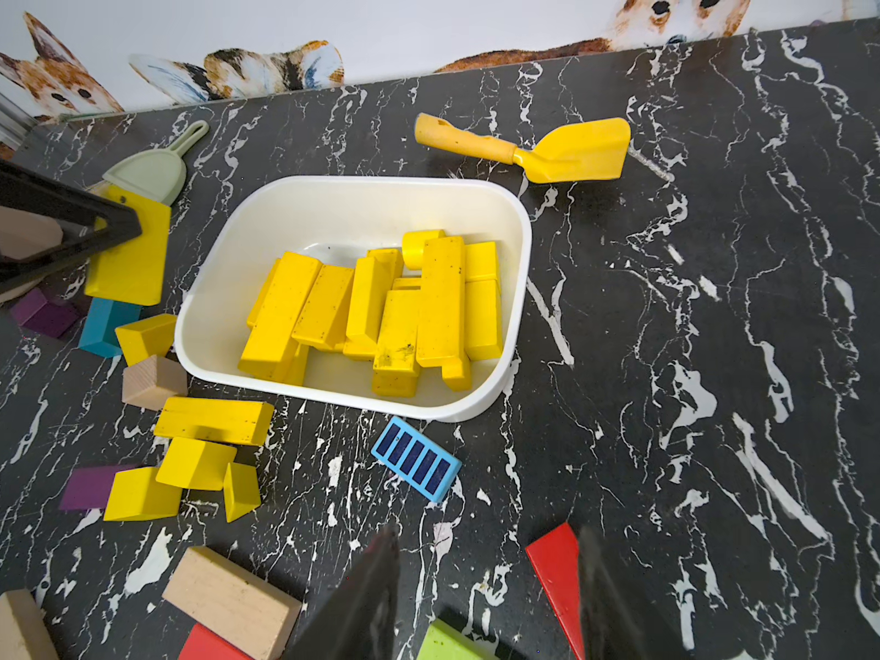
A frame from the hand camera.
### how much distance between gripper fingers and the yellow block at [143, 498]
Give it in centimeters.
approx. 29.4 centimeters

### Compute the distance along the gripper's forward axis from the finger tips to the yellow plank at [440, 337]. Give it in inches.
approx. 6.1 inches

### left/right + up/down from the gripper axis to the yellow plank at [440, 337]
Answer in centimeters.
3.4 centimeters left, 2.4 centimeters down

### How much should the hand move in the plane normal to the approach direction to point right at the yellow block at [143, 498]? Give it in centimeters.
24.1 centimeters left, 12.1 centimeters down

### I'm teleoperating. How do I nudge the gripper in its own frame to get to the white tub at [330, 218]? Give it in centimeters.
14.3 centimeters left, 2.7 centimeters up, 27.1 centimeters forward

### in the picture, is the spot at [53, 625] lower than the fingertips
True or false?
true

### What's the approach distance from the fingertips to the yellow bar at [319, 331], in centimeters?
approx. 17.4 centimeters

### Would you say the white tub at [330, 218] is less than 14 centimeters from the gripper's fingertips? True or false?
false

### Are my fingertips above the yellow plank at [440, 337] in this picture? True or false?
false

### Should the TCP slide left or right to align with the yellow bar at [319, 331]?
left

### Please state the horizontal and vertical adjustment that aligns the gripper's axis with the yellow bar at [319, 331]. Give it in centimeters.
12.3 centimeters left, 2.9 centimeters down

